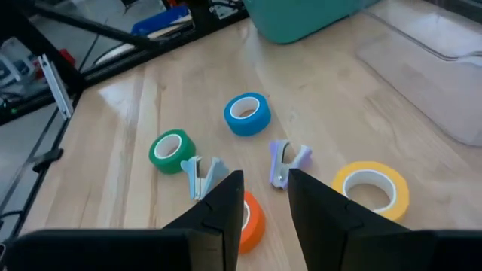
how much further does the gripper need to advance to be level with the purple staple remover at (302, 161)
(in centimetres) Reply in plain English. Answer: Measured along the approach axis, the fingertips are short of the purple staple remover at (302, 161) by 14.4 cm.
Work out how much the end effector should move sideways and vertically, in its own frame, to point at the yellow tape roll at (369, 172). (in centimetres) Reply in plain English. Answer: To line the gripper up with the yellow tape roll at (369, 172) in its own frame, it should move 10.9 cm right and 5.6 cm down.
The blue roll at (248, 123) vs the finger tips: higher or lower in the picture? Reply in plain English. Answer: In the picture, the blue roll at (248, 123) appears higher than the finger tips.
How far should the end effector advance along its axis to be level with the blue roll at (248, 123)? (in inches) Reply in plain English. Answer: For the fingertips to be even with the blue roll at (248, 123), the arm must advance 8.4 in.
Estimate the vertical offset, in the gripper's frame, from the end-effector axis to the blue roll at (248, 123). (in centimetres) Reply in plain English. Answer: The up/down move of the end effector in its own frame that lines it up with the blue roll at (248, 123) is 4.1 cm down.
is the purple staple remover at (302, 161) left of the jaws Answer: No.
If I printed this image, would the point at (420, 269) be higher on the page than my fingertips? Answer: No.
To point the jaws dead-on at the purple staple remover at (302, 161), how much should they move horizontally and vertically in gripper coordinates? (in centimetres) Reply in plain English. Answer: To line the gripper up with the purple staple remover at (302, 161) in its own frame, it should move 5.4 cm right and 6.2 cm down.
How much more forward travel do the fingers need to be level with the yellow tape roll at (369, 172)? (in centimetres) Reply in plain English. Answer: Along the tool axis, the yellow tape roll at (369, 172) sits beyond the tool tip by 10.7 cm.
